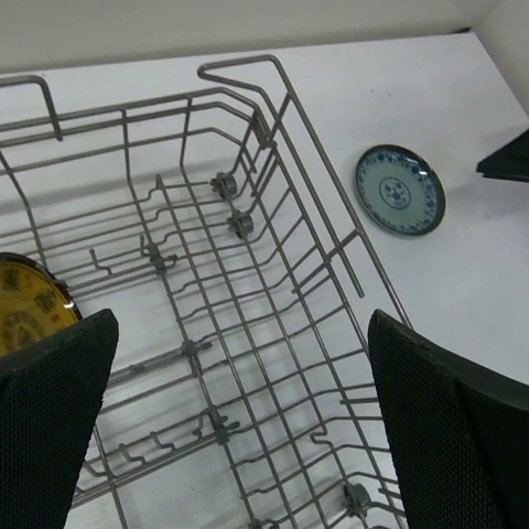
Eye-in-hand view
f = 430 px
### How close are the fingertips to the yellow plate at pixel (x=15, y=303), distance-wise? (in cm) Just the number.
29.1

